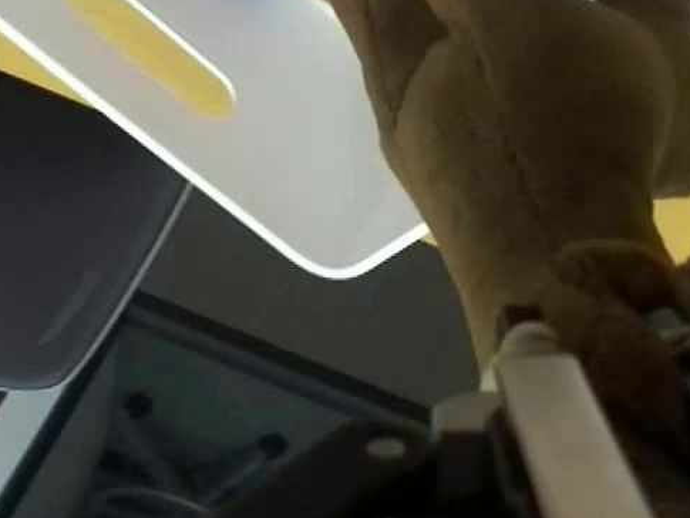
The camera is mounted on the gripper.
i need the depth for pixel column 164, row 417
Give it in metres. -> 2.79 metres
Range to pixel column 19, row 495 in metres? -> 2.61 metres
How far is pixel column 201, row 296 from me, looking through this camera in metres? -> 2.51 metres
